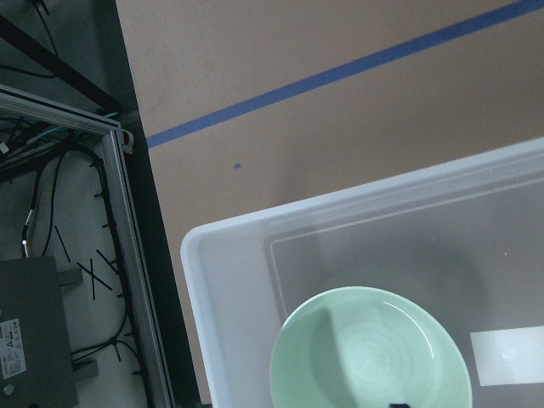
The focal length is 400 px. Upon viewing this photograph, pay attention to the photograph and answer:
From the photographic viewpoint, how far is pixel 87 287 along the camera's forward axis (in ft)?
4.031

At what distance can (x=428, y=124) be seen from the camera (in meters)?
0.273

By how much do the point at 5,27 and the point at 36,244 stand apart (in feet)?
2.161

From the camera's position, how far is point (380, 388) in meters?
0.280

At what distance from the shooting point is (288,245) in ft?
0.992

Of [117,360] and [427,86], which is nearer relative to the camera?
[427,86]

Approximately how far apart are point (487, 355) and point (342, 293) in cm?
10.1

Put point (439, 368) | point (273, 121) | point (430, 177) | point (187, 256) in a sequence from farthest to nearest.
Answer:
point (273, 121) > point (439, 368) > point (187, 256) > point (430, 177)

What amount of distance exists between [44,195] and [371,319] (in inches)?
51.10

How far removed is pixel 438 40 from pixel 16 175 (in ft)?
4.723

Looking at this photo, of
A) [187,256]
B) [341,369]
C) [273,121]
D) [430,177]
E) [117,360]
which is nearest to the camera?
[430,177]

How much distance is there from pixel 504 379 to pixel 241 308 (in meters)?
0.187

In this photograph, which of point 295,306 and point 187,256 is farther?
point 295,306

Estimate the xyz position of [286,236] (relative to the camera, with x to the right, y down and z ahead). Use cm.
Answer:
(1.0, 2.3, 30.3)

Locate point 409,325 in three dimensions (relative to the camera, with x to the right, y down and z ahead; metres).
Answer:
(0.095, 0.083, 0.274)

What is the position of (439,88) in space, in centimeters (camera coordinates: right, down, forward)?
(11.4, -8.1, 27.1)

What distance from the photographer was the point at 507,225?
256 millimetres

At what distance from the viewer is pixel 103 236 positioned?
121.1 cm

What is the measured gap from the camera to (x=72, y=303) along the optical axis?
4.096ft

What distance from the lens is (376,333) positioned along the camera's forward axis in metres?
0.281

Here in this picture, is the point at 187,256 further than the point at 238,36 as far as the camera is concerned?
No

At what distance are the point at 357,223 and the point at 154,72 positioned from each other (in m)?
0.217

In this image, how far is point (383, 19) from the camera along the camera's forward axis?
0.929 feet
